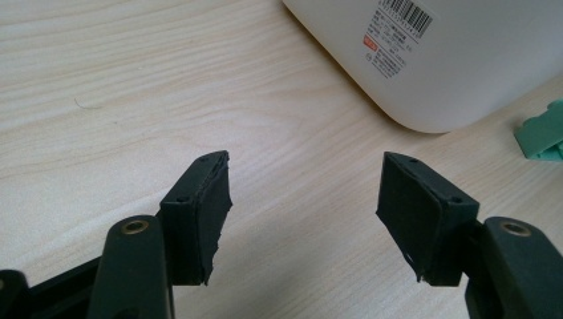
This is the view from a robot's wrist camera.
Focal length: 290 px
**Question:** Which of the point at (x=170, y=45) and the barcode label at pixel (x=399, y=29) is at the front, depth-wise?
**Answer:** It looks like the barcode label at pixel (x=399, y=29) is nearer.

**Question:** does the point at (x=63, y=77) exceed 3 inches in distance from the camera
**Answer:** Yep

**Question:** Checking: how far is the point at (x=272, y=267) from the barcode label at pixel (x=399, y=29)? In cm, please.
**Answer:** 11.6 centimeters

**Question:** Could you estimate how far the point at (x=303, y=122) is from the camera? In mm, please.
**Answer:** 160 millimeters or so.

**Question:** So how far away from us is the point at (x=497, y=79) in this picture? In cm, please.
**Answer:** I'd estimate 12.1 centimeters.

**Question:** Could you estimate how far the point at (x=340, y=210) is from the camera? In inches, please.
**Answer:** Estimated at 5.4 inches.

